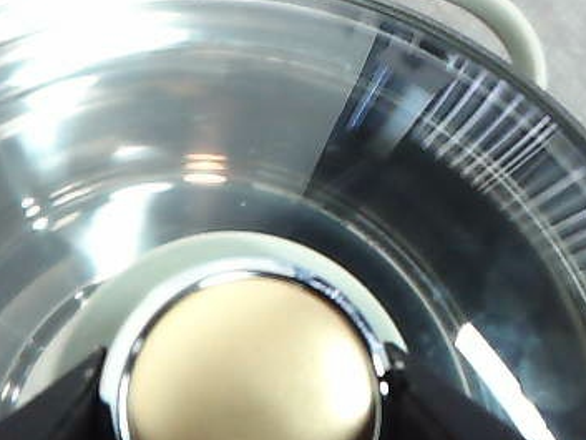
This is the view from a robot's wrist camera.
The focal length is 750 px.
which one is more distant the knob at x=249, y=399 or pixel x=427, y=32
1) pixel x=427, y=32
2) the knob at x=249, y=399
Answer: 1
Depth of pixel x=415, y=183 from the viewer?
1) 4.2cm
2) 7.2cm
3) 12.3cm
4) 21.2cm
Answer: 4
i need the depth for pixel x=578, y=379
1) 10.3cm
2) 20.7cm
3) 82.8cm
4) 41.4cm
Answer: 2
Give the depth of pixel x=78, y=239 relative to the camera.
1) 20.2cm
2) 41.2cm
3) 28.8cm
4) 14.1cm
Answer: 1
